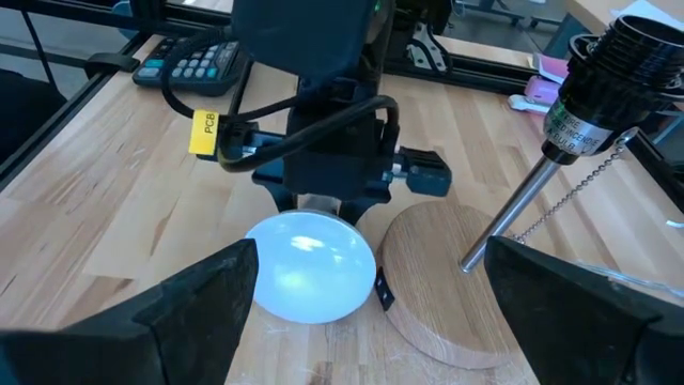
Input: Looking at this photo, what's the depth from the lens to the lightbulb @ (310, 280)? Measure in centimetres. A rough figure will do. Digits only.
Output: 22
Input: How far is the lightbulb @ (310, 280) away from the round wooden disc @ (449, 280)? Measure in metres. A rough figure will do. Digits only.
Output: 0.11
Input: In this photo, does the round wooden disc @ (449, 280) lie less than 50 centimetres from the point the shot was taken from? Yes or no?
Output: yes
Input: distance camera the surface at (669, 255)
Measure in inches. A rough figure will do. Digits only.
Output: 14
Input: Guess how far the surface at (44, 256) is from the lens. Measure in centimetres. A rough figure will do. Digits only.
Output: 25
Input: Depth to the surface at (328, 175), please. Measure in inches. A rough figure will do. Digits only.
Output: 8
